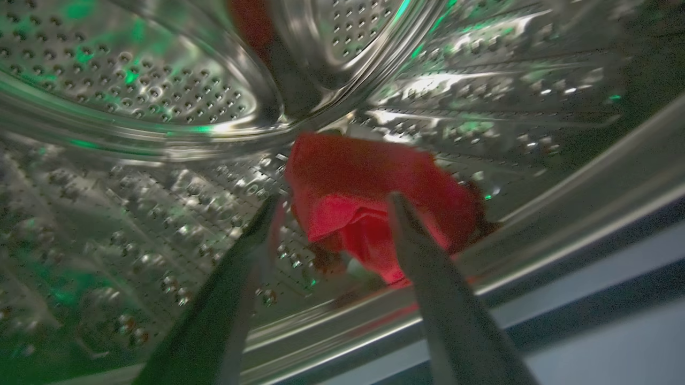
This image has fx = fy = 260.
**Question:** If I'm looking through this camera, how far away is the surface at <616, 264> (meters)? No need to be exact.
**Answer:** 0.11 m

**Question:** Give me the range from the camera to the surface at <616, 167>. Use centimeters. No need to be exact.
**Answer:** 13 cm

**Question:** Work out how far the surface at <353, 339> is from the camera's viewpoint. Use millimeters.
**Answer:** 159 mm

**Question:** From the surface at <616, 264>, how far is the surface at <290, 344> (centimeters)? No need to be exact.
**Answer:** 17 cm

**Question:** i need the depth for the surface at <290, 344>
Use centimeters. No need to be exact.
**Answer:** 16 cm

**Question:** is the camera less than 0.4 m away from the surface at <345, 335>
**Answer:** yep

